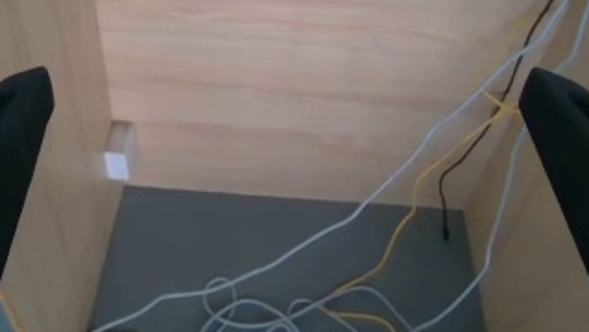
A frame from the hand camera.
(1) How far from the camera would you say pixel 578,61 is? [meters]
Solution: The depth is 0.952 meters.
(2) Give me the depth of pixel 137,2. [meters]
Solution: 0.973 meters or so.
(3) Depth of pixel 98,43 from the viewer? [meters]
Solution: It's about 1.022 meters away.
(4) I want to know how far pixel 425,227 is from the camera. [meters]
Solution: Roughly 1.335 meters from the viewpoint.
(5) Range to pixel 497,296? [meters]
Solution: About 1.201 meters from the camera.
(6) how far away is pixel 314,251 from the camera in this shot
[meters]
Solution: About 1.283 meters.
